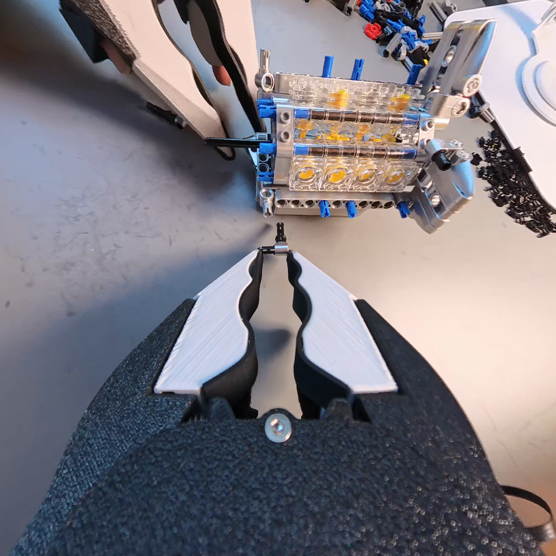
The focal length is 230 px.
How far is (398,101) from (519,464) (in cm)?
23.9

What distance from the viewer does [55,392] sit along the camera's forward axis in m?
0.13

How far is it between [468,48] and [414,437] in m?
0.15

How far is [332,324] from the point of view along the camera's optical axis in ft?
0.28

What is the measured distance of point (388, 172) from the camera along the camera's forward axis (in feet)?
0.40

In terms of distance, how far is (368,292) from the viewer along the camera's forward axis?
0.549 feet

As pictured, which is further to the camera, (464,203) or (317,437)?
(464,203)

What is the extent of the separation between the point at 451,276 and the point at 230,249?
168mm

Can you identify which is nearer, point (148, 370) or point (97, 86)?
point (148, 370)

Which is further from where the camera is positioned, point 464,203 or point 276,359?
point 276,359

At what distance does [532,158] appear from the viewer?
20.7 cm

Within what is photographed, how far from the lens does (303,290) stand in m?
0.10

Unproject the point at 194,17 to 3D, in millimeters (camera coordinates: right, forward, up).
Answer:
(-50, 140, 156)

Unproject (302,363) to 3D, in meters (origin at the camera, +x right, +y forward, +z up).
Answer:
(0.008, 0.072, -0.026)

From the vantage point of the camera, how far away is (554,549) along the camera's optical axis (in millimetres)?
148

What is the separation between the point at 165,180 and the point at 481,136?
0.27 m

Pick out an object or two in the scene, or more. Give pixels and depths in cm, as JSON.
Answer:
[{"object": "white plate", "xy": [511, 90], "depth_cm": 22.0}, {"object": "loose black pin", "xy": [164, 114], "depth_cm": 16.9}]

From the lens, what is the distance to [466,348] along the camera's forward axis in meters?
0.17
